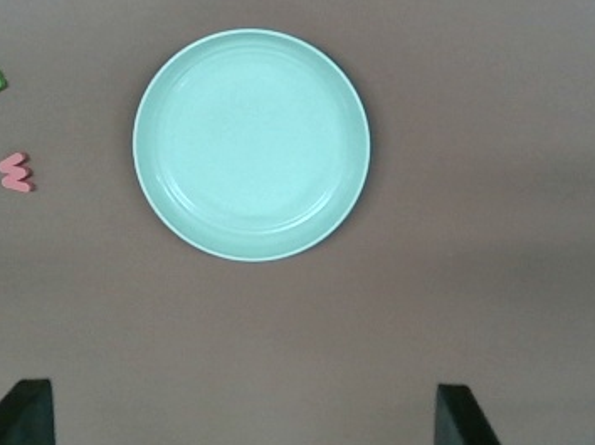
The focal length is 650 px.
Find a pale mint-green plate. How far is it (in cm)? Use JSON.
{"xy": [249, 135], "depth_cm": 56.1}
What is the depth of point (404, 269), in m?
0.589
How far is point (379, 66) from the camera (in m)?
0.550
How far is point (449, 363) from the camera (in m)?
0.607
